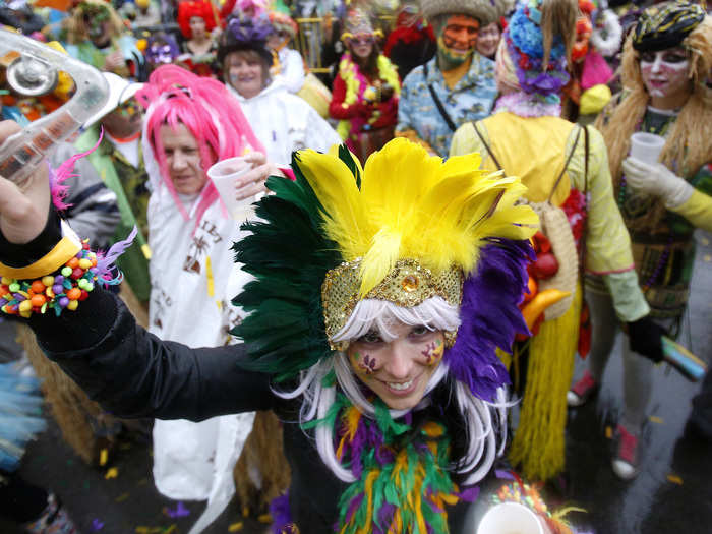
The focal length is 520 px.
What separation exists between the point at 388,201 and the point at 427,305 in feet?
0.84

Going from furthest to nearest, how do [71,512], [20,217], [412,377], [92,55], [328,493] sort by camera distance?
[92,55] → [71,512] → [328,493] → [412,377] → [20,217]

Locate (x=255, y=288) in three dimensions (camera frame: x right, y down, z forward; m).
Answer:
(-0.24, 0.05, 1.23)

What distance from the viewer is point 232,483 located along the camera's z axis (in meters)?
2.12

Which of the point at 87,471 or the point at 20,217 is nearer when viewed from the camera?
the point at 20,217

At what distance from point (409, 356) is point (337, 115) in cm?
352

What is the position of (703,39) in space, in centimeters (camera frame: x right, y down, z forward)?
(171, -112, 258)

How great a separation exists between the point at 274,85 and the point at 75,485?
9.10ft

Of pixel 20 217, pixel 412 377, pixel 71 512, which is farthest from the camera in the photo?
pixel 71 512

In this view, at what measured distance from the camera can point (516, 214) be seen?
1237 mm

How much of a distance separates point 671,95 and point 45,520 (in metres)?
3.70

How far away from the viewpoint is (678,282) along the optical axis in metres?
2.90

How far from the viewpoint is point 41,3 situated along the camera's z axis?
15.9 feet

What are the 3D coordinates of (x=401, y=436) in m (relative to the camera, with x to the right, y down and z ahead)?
(0.12, 0.47, 1.44)

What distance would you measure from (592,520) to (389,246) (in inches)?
92.2

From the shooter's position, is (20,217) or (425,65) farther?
(425,65)

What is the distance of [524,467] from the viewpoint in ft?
8.57

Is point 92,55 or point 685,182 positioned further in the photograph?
point 92,55

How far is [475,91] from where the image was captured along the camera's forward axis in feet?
11.3

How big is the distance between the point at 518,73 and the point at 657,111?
111cm

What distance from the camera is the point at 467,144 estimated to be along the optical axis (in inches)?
93.2

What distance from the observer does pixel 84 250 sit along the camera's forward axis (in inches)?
40.4

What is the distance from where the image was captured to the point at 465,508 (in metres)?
1.48
